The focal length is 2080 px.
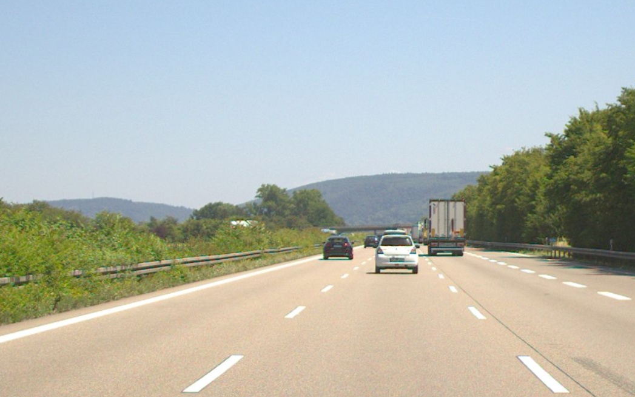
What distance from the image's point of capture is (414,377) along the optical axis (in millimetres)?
21360

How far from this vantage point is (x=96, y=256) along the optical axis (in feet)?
153

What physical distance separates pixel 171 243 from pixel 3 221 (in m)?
20.8

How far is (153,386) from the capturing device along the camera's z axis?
20.0 meters

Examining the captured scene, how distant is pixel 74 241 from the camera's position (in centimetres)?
4475

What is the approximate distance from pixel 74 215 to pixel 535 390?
30.9 m

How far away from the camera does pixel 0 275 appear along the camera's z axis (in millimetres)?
35301

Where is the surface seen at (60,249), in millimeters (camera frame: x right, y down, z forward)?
(-5095, 999, 41449)

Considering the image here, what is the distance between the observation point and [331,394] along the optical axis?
1933cm

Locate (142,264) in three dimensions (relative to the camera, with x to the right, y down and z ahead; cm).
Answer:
(-448, 169, 5367)

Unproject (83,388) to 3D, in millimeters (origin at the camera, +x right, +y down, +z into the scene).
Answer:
(-2248, 1811, 20086)

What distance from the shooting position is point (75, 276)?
138ft

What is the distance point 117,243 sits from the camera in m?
55.9

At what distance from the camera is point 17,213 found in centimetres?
4158
